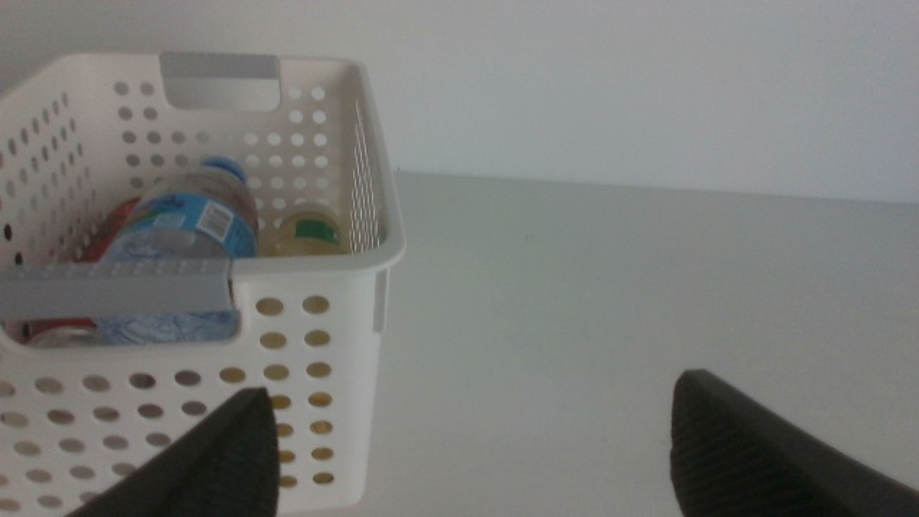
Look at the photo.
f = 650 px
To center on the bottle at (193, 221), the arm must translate left.
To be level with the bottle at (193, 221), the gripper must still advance 0.20 m.
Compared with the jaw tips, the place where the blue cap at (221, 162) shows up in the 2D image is higher.
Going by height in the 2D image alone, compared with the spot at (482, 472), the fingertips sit higher.
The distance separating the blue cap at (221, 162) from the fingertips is 0.36 m.
